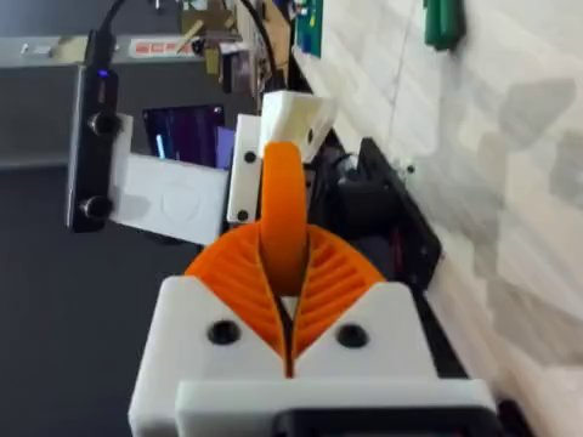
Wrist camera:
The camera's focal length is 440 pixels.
If you measured from the camera, how much farther would the spot at pixel (26, 276) be than the spot at pixel (528, 194)? (Unit: cm) Just the number. 240.8
What's the 3D distance the spot at pixel (22, 356) to the spot at pixel (528, 194)? (Unit: cm) Just the number. 260.9
hey which is further back, the spot at pixel (327, 313) or the spot at pixel (22, 356) spot at pixel (22, 356)
How far would I have to move to get from the spot at pixel (276, 198) to the spot at pixel (233, 392) in a straight line? (Unit: cm) Just the number. 9.6
